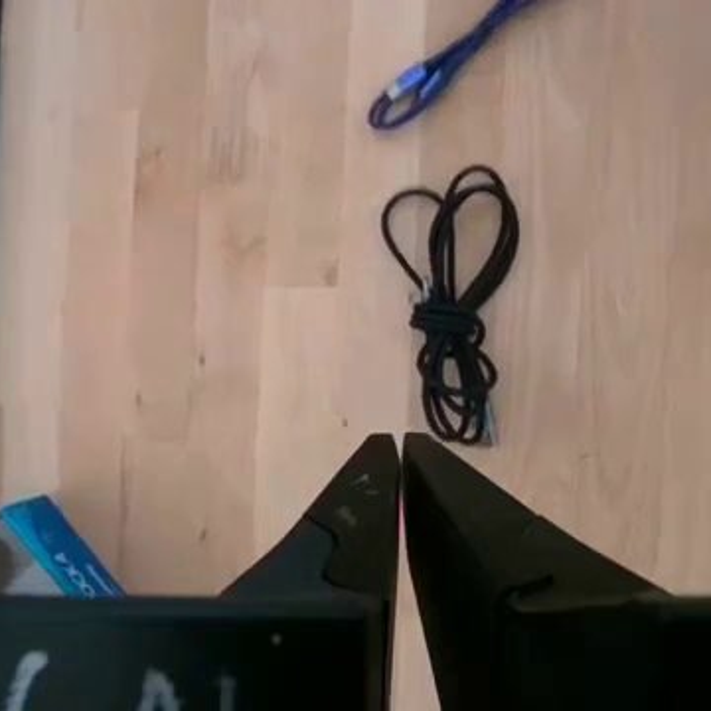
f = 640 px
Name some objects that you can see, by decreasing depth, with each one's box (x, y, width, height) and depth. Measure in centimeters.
- blue cable: [367, 0, 170, 130], 36.9 cm
- black bundled cable: [381, 166, 138, 278], 36.3 cm

